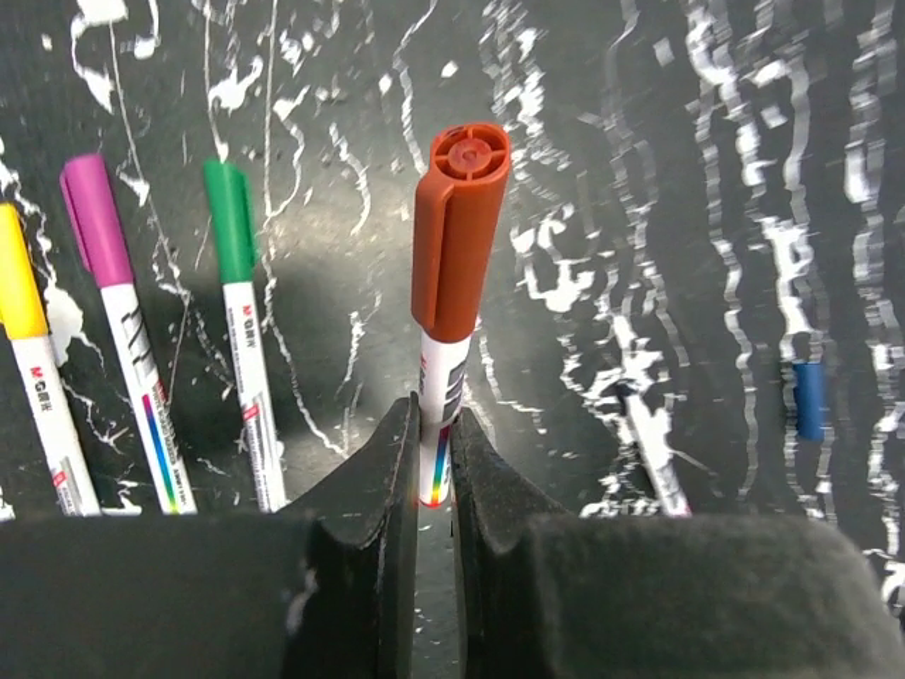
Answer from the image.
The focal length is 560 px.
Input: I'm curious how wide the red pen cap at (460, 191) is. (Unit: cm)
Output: Looks like 1.2 cm.
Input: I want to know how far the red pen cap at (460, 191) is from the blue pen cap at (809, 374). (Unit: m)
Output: Roughly 0.277 m.
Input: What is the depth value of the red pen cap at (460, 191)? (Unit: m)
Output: Close to 0.075 m.
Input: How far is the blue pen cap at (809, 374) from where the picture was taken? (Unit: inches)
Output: Looks like 11.0 in.
